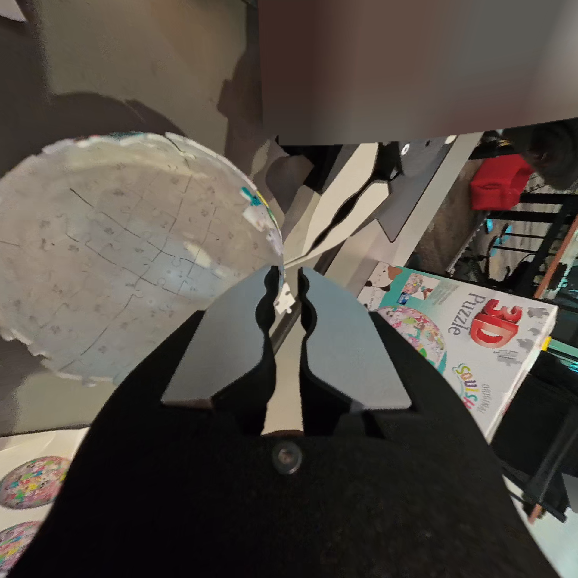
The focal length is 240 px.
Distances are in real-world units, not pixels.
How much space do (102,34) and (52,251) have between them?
0.420ft

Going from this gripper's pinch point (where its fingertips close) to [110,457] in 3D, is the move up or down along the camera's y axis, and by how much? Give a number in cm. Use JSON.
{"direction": "down", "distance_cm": 4.6}

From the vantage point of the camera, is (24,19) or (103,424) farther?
(24,19)

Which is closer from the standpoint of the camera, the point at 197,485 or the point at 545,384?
the point at 197,485

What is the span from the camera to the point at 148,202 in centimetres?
13.9

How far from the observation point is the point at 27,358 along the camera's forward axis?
0.530 ft

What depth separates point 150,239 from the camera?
0.155 meters

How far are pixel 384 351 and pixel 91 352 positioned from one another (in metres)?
0.140

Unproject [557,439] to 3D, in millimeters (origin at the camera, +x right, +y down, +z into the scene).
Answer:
(980, 548, 886)

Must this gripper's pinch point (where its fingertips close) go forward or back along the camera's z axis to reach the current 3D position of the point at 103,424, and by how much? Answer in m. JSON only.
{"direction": "back", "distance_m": 0.085}

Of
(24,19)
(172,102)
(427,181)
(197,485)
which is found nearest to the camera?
(197,485)

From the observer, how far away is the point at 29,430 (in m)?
0.175

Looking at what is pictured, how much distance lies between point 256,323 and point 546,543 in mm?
5187

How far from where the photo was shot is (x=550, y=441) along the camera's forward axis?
0.910m

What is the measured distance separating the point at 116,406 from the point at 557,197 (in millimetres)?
3080

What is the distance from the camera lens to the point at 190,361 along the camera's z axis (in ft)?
0.241

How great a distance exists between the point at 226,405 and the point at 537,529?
5.117 m

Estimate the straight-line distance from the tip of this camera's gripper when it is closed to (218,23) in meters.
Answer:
0.180

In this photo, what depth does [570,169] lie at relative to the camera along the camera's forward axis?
0.343ft

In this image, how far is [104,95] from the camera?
0.145 m

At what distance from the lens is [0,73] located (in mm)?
121

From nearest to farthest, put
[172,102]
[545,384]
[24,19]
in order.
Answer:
1. [24,19]
2. [172,102]
3. [545,384]

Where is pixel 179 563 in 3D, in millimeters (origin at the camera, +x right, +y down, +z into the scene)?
(-17, 42, 37)

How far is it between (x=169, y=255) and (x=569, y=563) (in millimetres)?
5648

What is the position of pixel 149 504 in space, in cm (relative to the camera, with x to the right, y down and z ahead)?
(-2.5, 3.8, 4.3)

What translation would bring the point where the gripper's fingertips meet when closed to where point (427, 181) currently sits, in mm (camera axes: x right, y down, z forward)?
(219, -159, 240)
